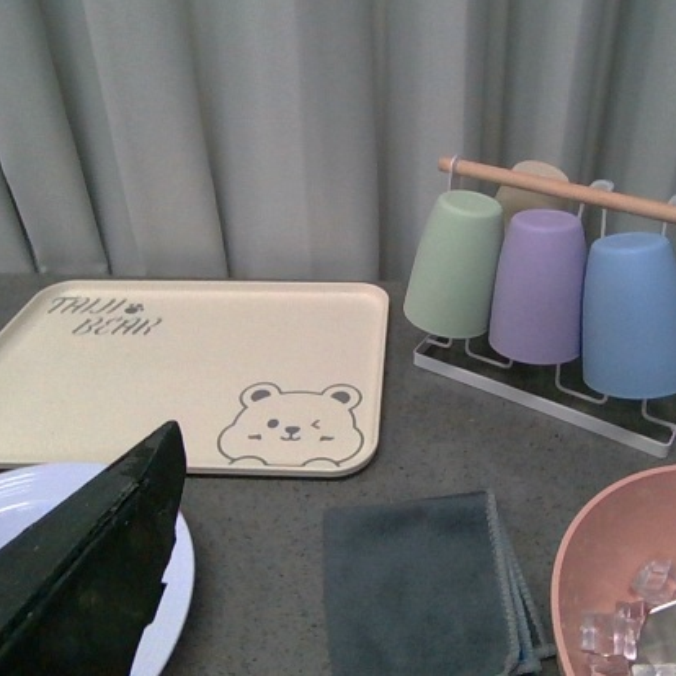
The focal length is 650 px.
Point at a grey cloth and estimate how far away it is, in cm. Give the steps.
Pixel: (426, 595)
Endpoints: (326, 600), (522, 580)
Size in the image = √((522 − 326)² + (600 − 580)²) = 197 px
True size ≈ 12.0 cm
Distance from the camera = focal length × true size ÷ size in the image = 650 × 12.0 ÷ 197 = 39.6 cm
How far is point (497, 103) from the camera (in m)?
0.681
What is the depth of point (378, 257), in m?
0.751
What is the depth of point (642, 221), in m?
0.514
